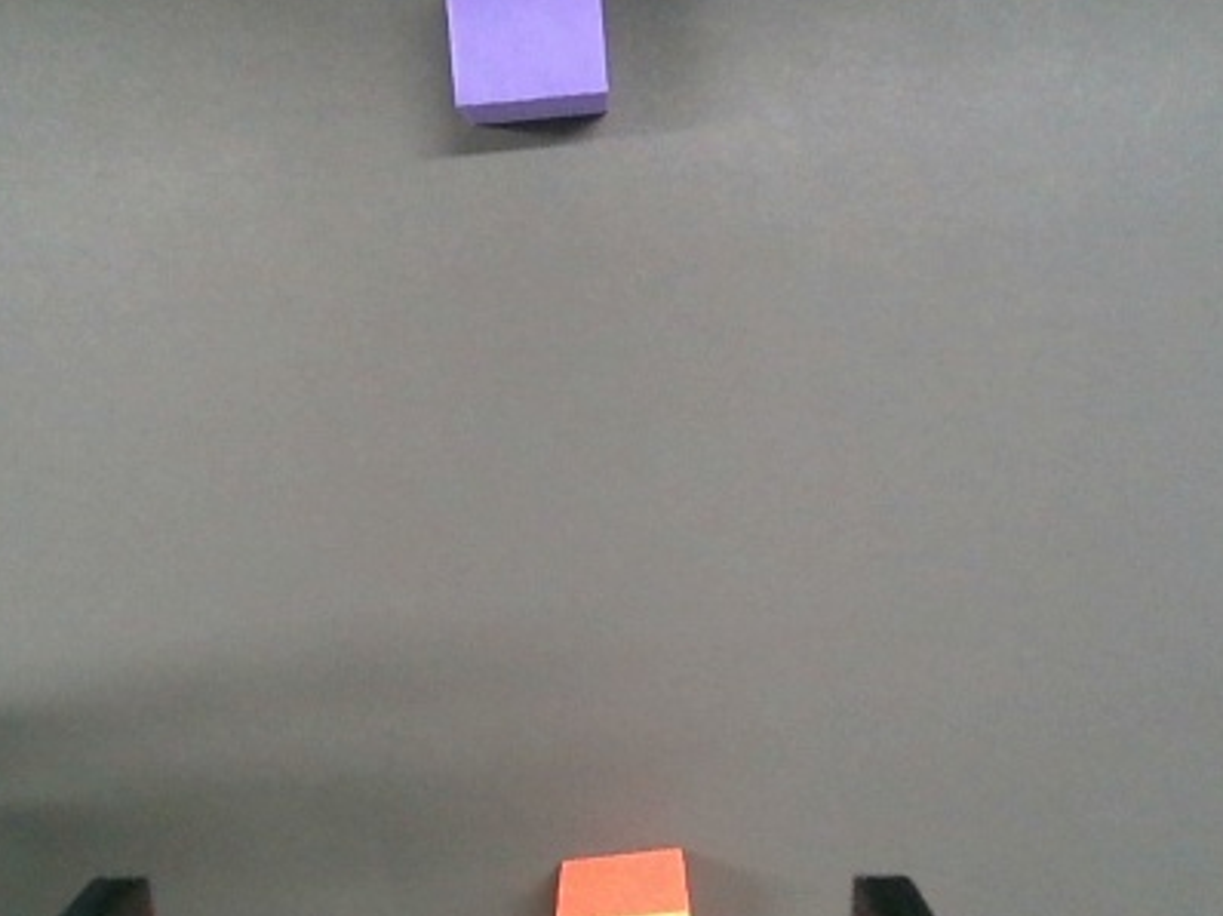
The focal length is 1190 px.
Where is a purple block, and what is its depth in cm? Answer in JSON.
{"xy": [526, 1], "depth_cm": 47.1}
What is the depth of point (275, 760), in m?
0.590
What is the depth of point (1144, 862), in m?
0.580
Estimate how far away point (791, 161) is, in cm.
52.9
